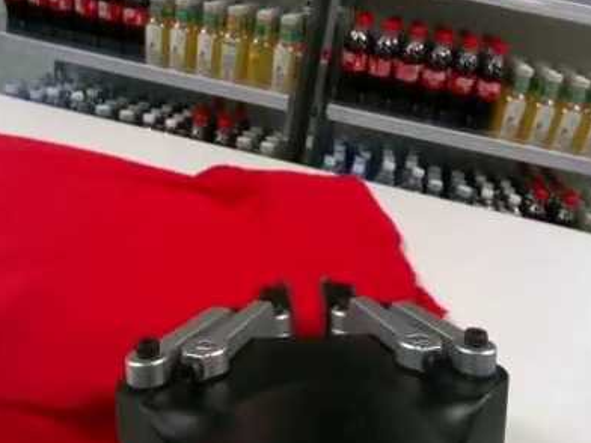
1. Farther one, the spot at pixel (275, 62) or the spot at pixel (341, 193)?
spot at pixel (275, 62)
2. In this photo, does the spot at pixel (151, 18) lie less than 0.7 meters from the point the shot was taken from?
no
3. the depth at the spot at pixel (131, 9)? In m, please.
1.36
